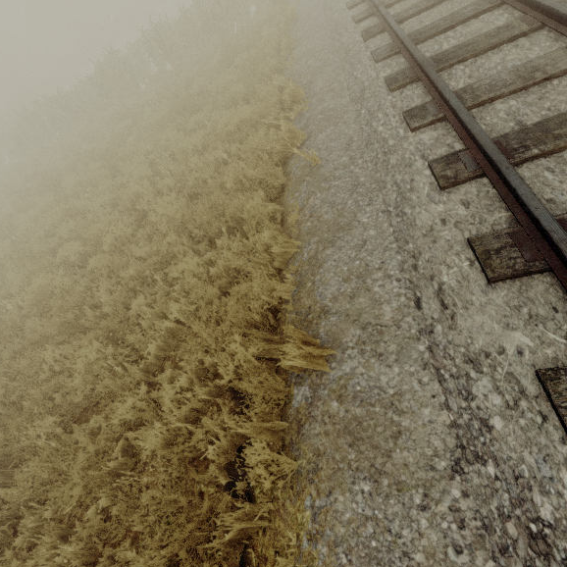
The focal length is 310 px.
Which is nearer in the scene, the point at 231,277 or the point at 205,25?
the point at 231,277

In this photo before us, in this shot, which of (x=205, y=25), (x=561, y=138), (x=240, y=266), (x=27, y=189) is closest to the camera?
(x=561, y=138)

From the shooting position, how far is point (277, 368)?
138 inches

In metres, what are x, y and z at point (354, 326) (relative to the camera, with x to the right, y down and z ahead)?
(0.67, 0.40, 2.92)

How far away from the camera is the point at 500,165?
284cm

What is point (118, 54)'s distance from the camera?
50.4 ft

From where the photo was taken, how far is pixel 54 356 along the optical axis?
476cm

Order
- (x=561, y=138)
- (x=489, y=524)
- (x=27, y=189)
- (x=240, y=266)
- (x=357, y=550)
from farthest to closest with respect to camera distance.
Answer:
(x=27, y=189) → (x=240, y=266) → (x=561, y=138) → (x=357, y=550) → (x=489, y=524)

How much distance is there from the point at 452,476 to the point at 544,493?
1.54 feet

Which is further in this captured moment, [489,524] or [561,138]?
[561,138]

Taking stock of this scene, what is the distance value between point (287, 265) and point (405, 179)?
1.74 meters

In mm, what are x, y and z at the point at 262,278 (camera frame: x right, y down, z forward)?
(-251, -62, 3786)

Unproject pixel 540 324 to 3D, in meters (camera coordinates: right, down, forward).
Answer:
(1.79, 0.29, 2.18)

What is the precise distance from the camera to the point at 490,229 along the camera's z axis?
277 centimetres

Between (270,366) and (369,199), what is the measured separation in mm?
2315

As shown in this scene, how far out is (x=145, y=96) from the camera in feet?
38.7

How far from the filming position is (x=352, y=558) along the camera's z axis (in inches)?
78.4

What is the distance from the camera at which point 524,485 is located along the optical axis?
1.77m

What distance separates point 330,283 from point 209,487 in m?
2.40

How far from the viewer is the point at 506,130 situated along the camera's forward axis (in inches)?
133

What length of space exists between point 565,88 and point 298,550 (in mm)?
5141

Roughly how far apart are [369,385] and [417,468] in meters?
0.65

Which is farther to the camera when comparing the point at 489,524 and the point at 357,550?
the point at 357,550
